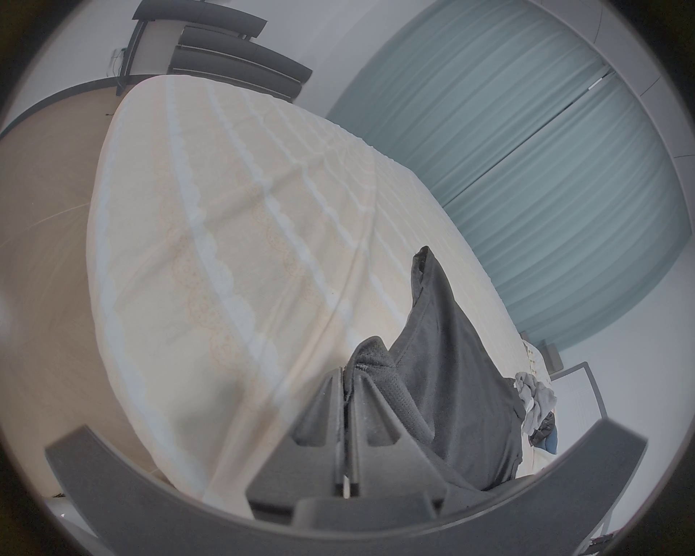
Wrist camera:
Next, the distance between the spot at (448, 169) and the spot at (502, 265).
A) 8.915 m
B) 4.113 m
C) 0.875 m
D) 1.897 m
C
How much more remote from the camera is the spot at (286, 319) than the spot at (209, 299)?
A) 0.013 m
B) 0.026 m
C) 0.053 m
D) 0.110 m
B
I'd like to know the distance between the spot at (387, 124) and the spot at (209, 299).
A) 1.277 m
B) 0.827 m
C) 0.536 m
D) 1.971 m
D
